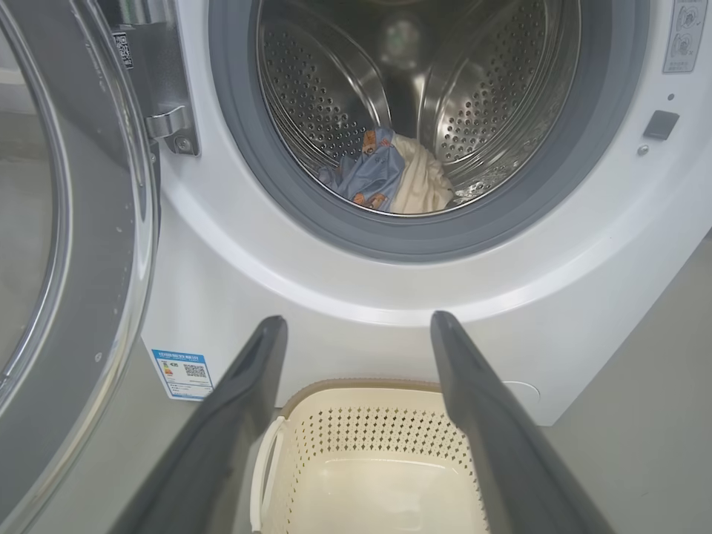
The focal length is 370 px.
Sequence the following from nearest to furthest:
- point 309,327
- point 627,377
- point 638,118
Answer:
point 638,118 → point 309,327 → point 627,377

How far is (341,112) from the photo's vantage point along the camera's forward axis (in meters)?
0.567

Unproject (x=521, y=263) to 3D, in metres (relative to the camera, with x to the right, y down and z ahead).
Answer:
(0.167, -0.003, 0.363)

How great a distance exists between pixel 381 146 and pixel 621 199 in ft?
0.892

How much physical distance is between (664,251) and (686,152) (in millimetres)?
96

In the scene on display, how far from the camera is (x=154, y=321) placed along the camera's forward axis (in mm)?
422

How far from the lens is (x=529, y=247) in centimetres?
35.1

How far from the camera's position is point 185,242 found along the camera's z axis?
34.4 centimetres

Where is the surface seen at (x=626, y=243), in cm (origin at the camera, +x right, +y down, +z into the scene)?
(25.0, -2.1, 32.3)

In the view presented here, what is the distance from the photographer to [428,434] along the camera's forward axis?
0.482 meters

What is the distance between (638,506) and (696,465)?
13.6cm

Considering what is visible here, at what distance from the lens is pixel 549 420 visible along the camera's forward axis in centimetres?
51.4

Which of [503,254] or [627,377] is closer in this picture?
[503,254]

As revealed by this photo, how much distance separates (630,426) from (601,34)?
0.570 m

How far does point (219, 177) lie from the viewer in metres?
0.317

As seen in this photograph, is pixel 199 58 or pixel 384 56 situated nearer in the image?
pixel 199 58

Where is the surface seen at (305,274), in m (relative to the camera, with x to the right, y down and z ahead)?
(-0.051, 0.008, 0.383)

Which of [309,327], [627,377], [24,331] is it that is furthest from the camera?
[627,377]

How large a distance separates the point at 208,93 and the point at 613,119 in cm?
31.0

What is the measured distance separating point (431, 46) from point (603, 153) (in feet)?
1.186

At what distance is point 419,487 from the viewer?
476 millimetres

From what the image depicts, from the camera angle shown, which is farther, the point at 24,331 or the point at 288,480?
the point at 288,480

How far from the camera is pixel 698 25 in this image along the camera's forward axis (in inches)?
8.89
